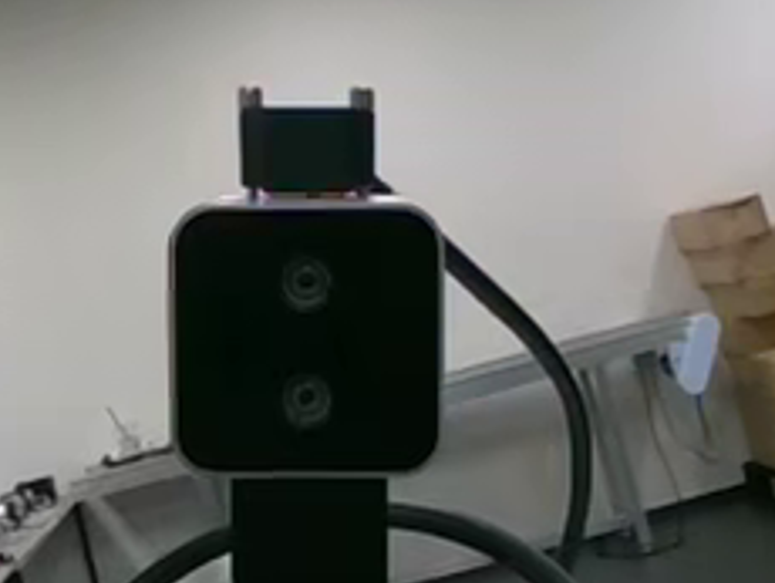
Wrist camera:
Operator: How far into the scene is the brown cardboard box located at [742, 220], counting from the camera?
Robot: 4.85 meters.
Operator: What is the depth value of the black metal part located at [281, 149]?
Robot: 0.21 meters.
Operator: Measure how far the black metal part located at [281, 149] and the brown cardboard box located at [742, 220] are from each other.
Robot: 4.91 meters.
